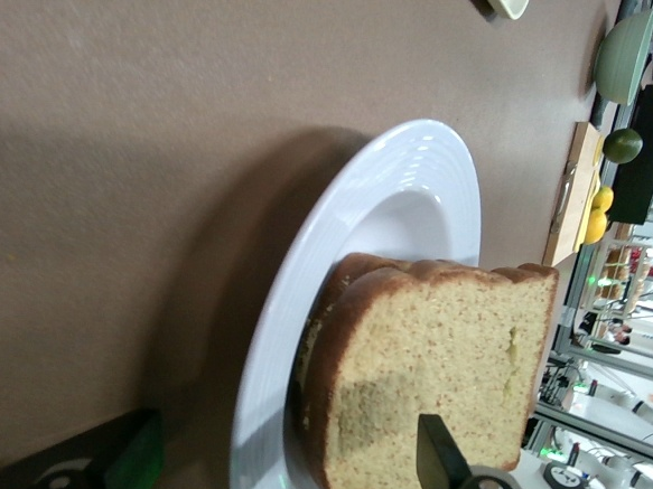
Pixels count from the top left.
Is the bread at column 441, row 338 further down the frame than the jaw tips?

no

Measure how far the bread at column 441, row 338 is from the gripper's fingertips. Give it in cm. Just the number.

7.6

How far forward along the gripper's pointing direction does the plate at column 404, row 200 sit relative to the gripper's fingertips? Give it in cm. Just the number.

5.4

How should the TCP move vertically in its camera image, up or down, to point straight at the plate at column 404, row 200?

up

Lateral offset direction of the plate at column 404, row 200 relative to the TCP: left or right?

right

